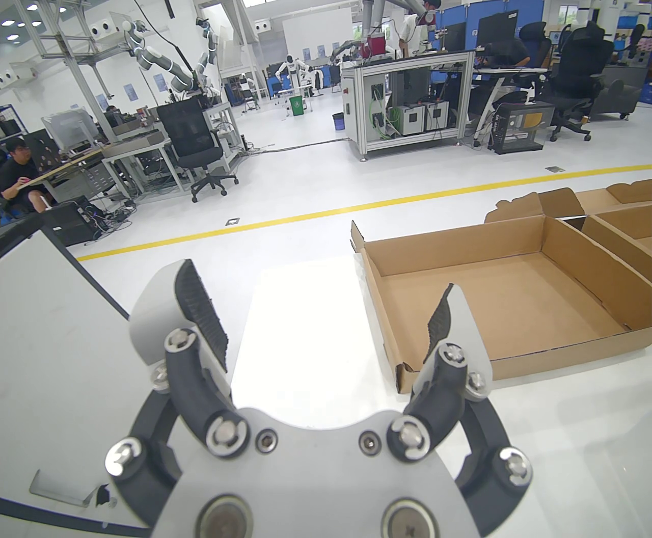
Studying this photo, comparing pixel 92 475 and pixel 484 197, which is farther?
pixel 484 197

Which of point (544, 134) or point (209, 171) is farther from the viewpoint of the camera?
point (209, 171)

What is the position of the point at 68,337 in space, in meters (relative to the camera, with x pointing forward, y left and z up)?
(0.403, 0.442, -0.115)

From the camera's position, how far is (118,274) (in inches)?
77.77

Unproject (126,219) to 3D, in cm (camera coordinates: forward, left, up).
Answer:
(288.0, 232.9, 63.5)

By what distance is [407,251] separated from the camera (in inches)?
16.50

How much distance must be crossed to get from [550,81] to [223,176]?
4186mm

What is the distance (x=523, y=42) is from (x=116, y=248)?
5299 millimetres

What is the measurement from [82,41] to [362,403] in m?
5.47

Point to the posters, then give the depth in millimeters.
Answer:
[160,82], 3377 millimeters

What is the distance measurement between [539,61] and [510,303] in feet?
14.21

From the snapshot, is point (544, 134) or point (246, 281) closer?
point (246, 281)

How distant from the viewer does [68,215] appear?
7.942 feet

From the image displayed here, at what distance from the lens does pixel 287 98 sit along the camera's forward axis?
233.45 inches

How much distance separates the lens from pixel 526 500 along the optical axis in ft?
0.61

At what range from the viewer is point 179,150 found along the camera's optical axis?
2817 millimetres

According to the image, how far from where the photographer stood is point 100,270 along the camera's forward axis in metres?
2.07

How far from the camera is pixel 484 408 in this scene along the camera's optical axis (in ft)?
0.24
